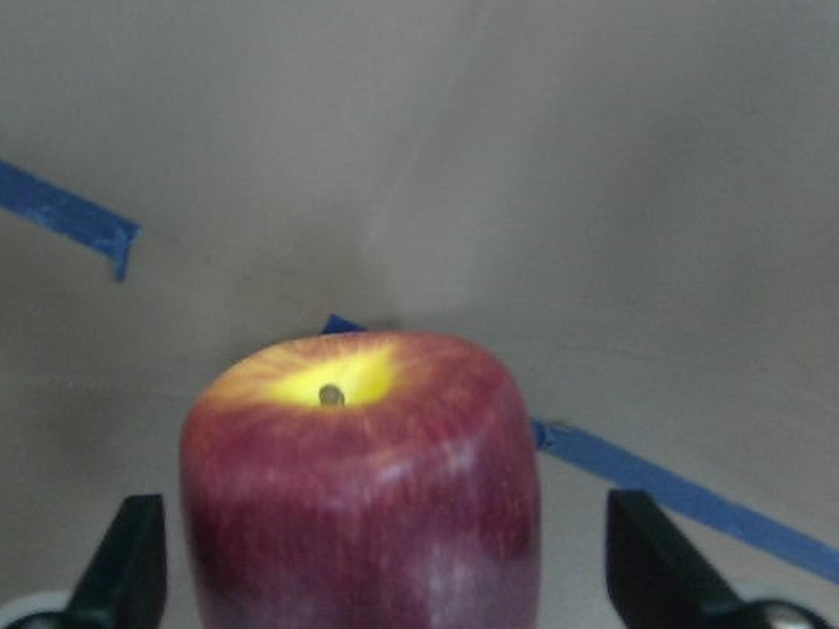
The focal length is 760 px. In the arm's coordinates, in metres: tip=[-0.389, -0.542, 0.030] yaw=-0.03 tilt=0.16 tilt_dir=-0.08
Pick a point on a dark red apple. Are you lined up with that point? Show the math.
Dark red apple: at (359, 481)
Going straight down, the gripper lands at: (380, 511)
Gap right in the picture ~ -0.011 m
Gap up in the picture ~ 0.021 m
Picture right, in the arm's axes = (cos(yaw), sin(yaw)) = (cos(-0.03), sin(-0.03)) = (1.000, -0.030)
Picture up, in the arm's axes = (-sin(yaw), cos(yaw)) = (0.030, 1.000)
Move = gap right * picture right + gap up * picture up = -0.011 * (1.000, -0.030) + 0.021 * (0.030, 1.000) = (-0.010, 0.021) m
Target = tip + move = (-0.389, -0.542) + (-0.010, 0.021) = (-0.399, -0.521) m
Distance to move = sqrt((-0.010)**2 + 0.021**2) = 0.023 m
Lined up (within 0.02 m)? 0.023 >= 0.02, so no
